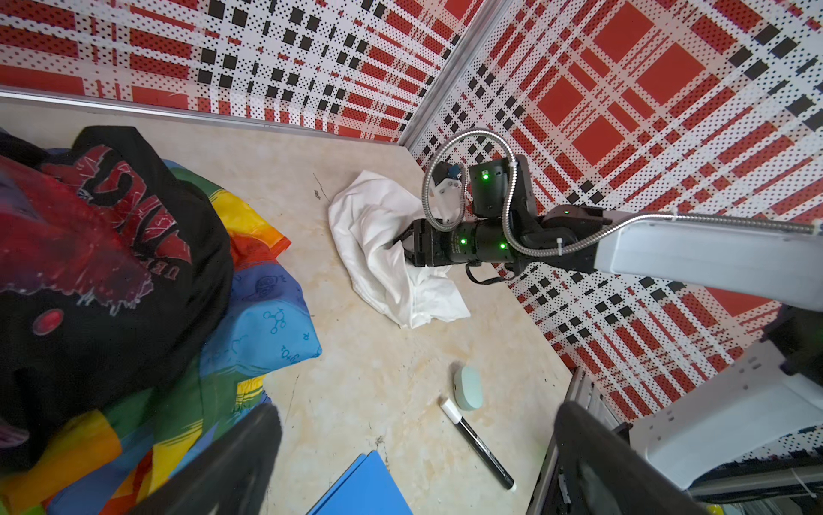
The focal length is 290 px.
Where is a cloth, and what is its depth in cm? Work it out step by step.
Location: (373, 210)
Edges: (357, 177), (422, 324)
Span in pixels = √((422 − 357)² + (324 − 177)²) = 161 px
Real span ≈ 29.6 cm
Depth = focal length × real span ÷ span in pixels = 290 × 29.6 ÷ 161 = 53.3 cm
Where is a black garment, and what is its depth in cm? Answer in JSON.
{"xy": [127, 337], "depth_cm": 15.0}
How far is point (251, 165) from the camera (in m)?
0.460
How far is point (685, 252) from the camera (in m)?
0.276
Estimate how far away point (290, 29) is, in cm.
47.9
